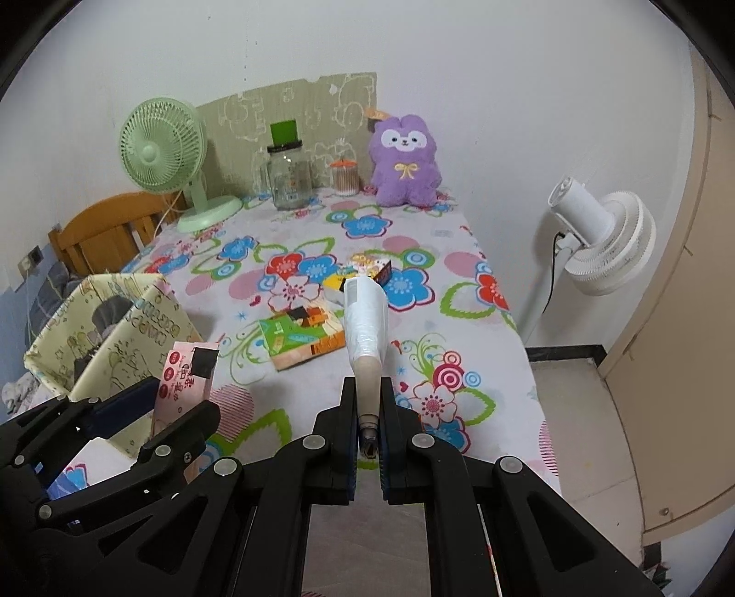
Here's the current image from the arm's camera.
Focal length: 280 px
Prompt: Would the point at column 345, row 75 be farther from the viewpoint than the point at column 556, row 482? Reply YES or NO.
Response: YES

Prompt: Is the point at column 416, row 519 nearer the camera than the point at column 278, row 478, or is it the reverse? Tell me briefly.
Response: The point at column 278, row 478 is the nearer one.

Prompt: What's the distance from my viewpoint to the point at column 582, row 188? Tell me briefly.
Response: I'd estimate 0.427 meters.

